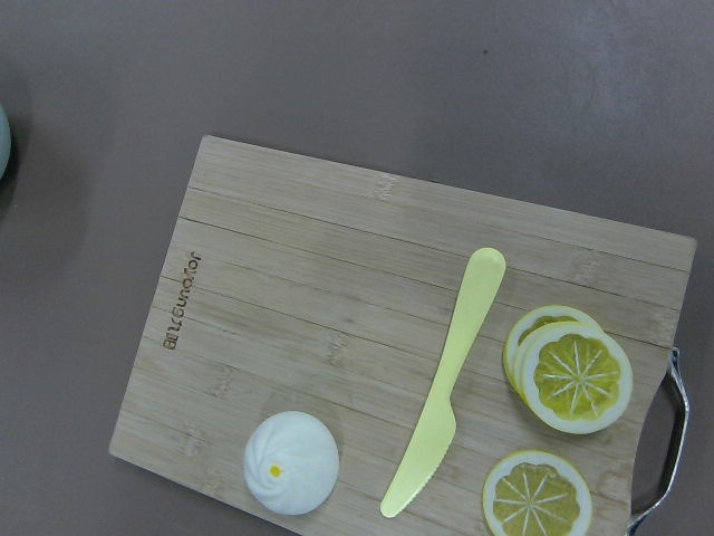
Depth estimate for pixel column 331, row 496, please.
About 32.9 cm

